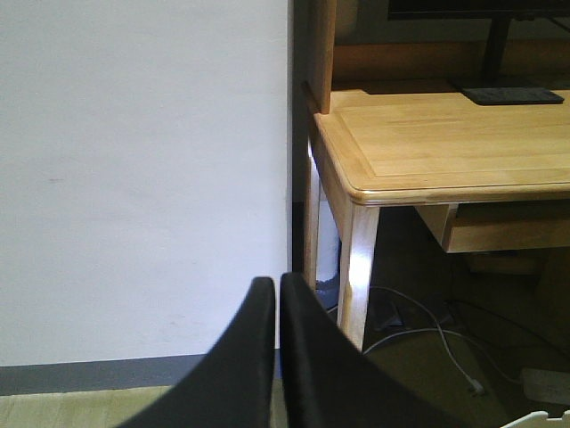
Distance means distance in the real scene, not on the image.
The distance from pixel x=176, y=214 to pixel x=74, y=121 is 10.2 inches.
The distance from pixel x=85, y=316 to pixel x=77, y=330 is 2.1 inches.
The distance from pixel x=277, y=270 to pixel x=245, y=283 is 3.2 inches.
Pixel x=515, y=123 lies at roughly 30.4 inches from the camera.
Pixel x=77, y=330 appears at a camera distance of 41.4 inches.
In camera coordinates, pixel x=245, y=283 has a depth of 40.1 inches.
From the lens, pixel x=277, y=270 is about 39.6 inches away.
